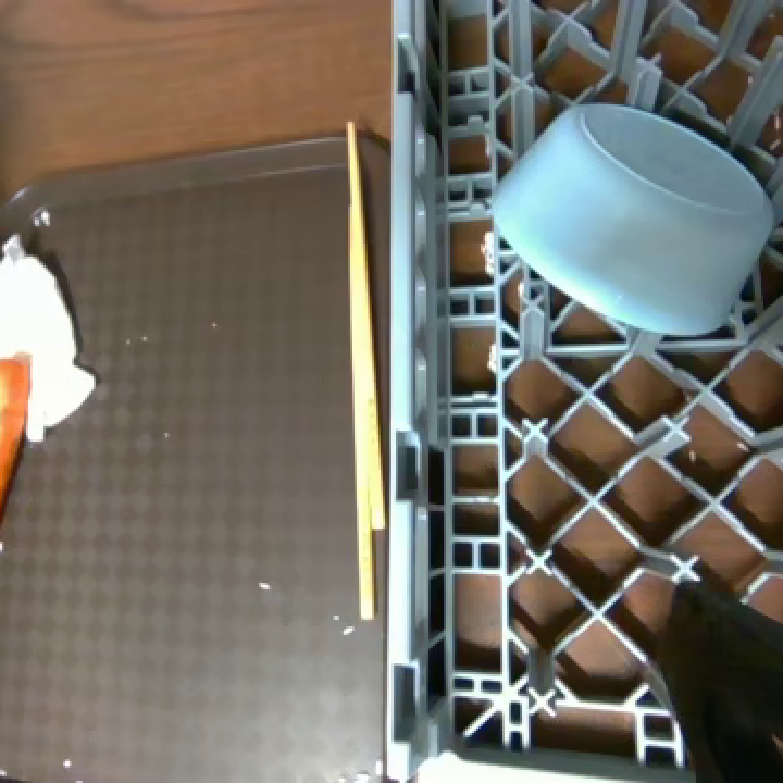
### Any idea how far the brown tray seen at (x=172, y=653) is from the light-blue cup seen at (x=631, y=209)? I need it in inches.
Looks like 13.2in.

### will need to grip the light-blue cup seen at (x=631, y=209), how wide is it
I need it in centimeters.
roughly 10.2cm

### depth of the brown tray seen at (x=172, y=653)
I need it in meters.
The camera is 0.415m from the brown tray seen at (x=172, y=653).

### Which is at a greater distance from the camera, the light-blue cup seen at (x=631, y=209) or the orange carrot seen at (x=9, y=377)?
The orange carrot sits farther back.

